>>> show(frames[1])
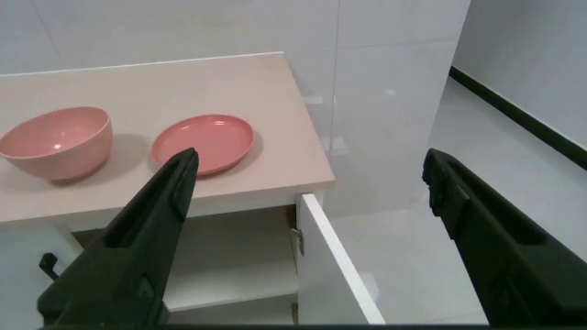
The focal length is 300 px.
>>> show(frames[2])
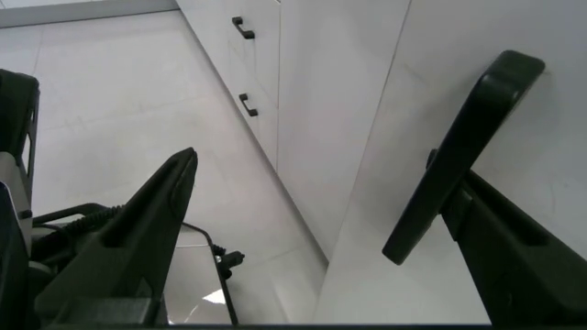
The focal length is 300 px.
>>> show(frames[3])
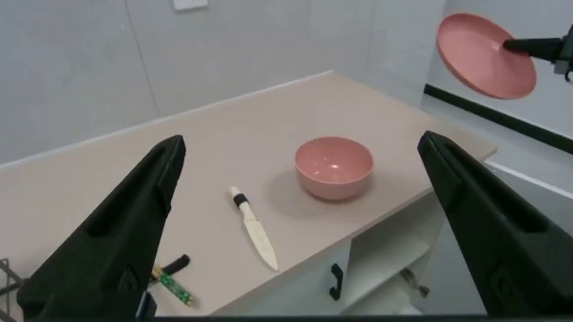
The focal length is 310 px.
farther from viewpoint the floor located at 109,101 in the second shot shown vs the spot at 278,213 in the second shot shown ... the floor located at 109,101 in the second shot shown
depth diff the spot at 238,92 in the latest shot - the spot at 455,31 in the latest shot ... 44.4 cm
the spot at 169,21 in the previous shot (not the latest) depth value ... 159.7 cm
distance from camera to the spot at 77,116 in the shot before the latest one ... 112.7 cm
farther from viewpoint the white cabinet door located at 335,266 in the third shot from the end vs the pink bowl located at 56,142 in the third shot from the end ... the pink bowl
